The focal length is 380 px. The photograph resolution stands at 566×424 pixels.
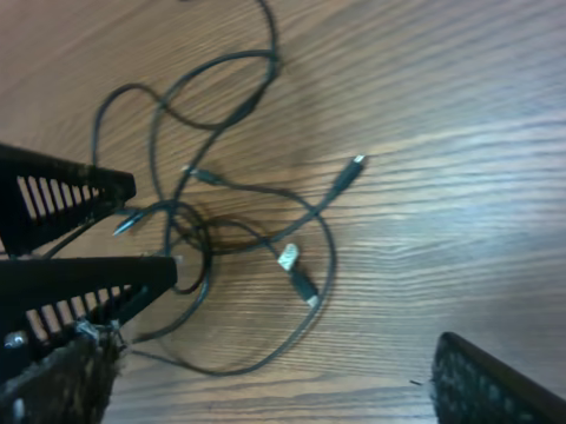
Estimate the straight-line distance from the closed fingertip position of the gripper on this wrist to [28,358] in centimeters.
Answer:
10.4

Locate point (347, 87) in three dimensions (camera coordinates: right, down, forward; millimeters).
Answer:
(48, -94, 288)

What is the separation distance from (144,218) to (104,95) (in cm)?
15.8

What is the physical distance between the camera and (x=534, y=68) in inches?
8.99

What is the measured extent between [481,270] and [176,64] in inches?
12.83

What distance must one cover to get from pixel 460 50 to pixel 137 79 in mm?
316

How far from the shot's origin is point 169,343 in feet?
1.208

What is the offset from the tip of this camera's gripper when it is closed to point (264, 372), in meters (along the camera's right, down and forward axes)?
(-0.014, 0.098, 0.220)

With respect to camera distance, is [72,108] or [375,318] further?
[72,108]

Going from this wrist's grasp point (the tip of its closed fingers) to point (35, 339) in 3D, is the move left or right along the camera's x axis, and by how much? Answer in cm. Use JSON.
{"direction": "left", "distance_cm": 9.2}

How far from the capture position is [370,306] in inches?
10.75

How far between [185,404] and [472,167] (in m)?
0.317

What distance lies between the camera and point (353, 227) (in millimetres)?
282

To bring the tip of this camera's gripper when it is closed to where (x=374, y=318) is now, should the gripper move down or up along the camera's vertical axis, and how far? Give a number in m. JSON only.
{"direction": "down", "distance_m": 0.041}

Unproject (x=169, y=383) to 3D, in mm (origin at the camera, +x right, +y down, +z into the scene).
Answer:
(-110, 165, 367)

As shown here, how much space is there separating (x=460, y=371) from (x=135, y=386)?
391 millimetres

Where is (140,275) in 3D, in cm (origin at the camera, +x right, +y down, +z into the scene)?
(-5.9, 2.6, 15.8)

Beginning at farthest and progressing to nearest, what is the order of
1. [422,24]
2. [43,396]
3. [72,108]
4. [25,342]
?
[72,108] → [422,24] → [25,342] → [43,396]

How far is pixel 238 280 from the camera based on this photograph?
0.330 meters

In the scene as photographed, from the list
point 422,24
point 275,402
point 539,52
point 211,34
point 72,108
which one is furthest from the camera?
point 72,108

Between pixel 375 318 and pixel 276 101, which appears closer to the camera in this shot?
pixel 375 318

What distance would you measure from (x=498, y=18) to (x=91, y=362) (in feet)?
0.928

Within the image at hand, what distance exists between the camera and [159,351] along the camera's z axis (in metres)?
0.374

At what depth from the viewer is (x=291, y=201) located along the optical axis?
30.8 centimetres

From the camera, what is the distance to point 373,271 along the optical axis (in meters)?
0.273

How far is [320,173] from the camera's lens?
29.6 centimetres

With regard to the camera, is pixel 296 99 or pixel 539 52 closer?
pixel 539 52
